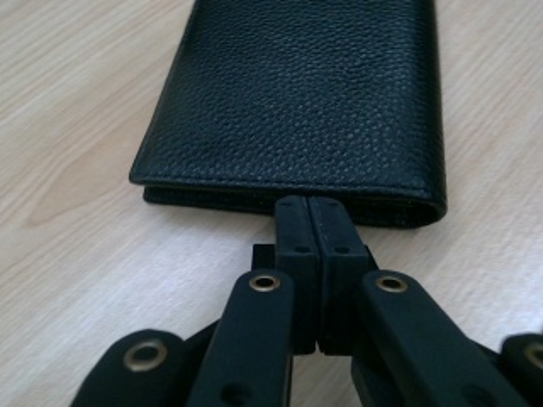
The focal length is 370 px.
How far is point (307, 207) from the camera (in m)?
0.09
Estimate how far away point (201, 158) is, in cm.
10.0
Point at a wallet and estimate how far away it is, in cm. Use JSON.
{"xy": [297, 111], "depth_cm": 10.2}
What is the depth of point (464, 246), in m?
0.11
